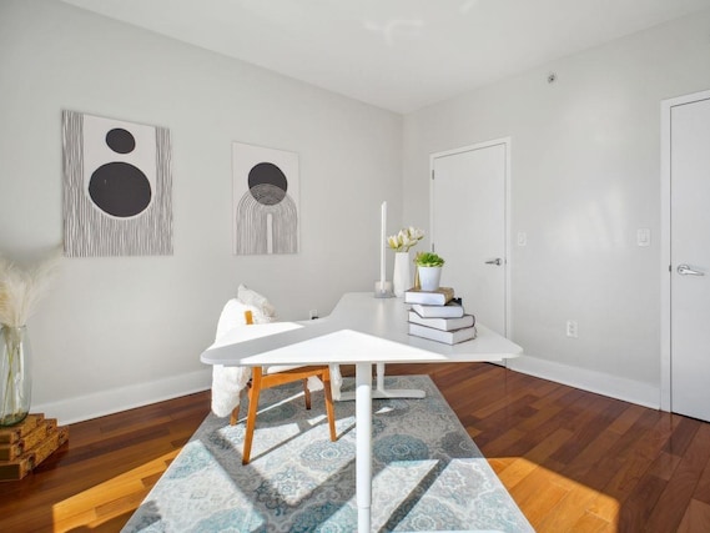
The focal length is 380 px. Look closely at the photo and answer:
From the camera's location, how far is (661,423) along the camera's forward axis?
2255 mm

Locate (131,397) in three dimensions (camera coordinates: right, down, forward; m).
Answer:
(-1.49, 0.88, 2.61)

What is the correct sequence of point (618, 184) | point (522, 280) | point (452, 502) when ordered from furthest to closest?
1. point (522, 280)
2. point (618, 184)
3. point (452, 502)

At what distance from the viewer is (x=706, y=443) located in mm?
2011

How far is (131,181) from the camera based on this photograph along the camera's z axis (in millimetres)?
2575

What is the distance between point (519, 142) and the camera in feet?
10.5

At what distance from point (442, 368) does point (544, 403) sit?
0.89 meters

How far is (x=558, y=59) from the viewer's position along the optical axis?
2936 millimetres

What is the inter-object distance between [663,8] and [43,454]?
4.29 meters

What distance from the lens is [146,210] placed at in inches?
104

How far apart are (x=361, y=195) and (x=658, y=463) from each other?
119 inches

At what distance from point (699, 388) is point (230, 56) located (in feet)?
13.0

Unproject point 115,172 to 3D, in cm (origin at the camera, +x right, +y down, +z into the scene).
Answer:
(-154, -60, 252)

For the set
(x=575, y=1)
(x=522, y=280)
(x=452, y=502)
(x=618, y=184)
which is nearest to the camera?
(x=452, y=502)

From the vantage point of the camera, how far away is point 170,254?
8.98ft

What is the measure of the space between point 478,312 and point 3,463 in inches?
131

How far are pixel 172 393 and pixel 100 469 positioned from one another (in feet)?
2.92

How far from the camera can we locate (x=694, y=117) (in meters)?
2.30

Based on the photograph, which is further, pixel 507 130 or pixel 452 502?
pixel 507 130

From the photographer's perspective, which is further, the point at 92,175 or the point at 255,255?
the point at 255,255

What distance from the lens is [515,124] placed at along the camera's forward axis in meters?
3.23

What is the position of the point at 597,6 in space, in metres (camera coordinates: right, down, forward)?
(1.48, -1.58, 2.27)
